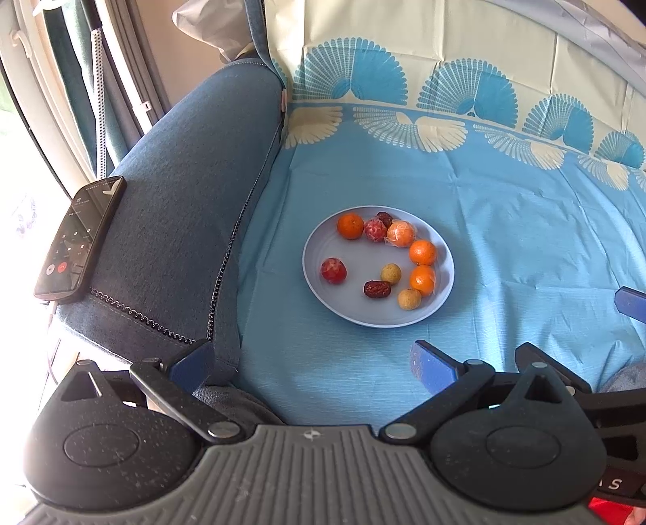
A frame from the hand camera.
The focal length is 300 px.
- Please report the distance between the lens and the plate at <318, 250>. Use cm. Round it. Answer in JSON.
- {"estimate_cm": 40}
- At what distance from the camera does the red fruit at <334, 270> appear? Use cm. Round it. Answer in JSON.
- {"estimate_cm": 37}
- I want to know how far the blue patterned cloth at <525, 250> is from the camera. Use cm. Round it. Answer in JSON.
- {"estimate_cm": 39}
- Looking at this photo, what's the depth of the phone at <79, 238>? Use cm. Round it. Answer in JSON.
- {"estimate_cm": 23}
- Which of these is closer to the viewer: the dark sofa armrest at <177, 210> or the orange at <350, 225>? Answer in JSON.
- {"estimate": "dark sofa armrest"}
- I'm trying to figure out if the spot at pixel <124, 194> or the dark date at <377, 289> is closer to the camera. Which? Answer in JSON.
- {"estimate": "spot at pixel <124, 194>"}
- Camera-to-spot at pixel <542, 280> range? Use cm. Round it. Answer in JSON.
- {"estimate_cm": 36}
